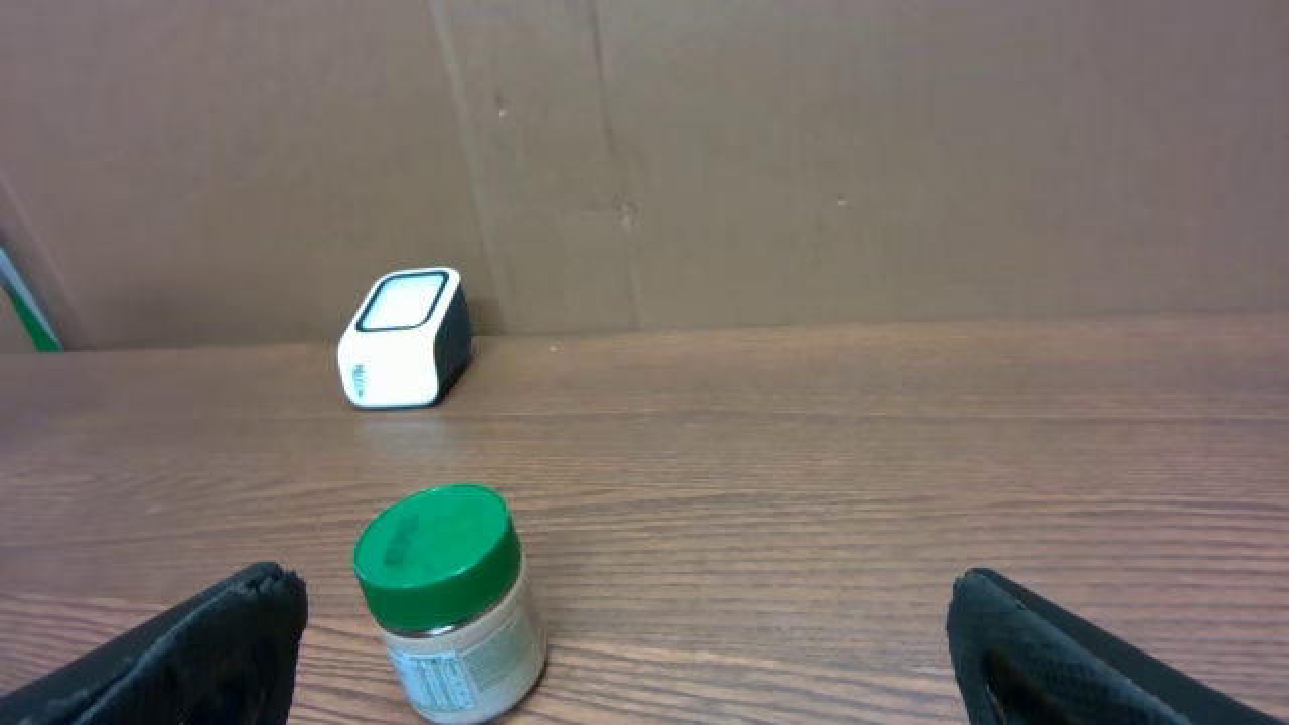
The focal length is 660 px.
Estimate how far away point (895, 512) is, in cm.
37.4
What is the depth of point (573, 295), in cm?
66.5
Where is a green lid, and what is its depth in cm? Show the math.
Position in the image: (436, 552)
Endpoints: (361, 583), (514, 532)
Apparent size = sqrt((514 - 361)^2 + (583 - 532)^2) = 161 px
Real size: about 6.1 cm
Depth = focal length * real size / apparent size = 660 * 6.1 / 161 = 25.0 cm
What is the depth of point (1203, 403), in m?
0.426
